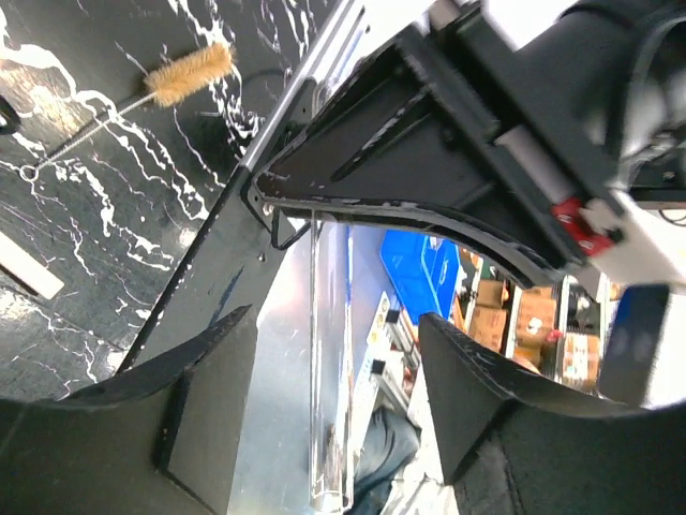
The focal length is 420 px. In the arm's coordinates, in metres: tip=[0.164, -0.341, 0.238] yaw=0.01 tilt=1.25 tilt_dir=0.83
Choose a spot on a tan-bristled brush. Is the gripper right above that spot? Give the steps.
Tan-bristled brush: at (182, 77)
Where the gripper would land: (12, 273)
Gap right in the picture ≈ 0.118 m
Gap up in the picture ≈ 0.144 m
Picture right, in the arm's axes = (cos(yaw), sin(yaw)) = (cos(0.01), sin(0.01)) = (1.000, 0.010)
Picture up, in the arm's axes = (-sin(yaw), cos(yaw)) = (-0.010, 1.000)
Move = gap right × picture right + gap up × picture up = 0.118 × (1.000, 0.010) + 0.144 × (-0.010, 1.000) = (0.117, 0.145) m
New position = tip + move = (0.164, -0.341) + (0.117, 0.145) = (0.281, -0.196) m
Length of the move = √(0.117² + 0.145²) = 0.186 m
Lined up (within 0.02 m)? 0.186 ≥ 0.02, so no
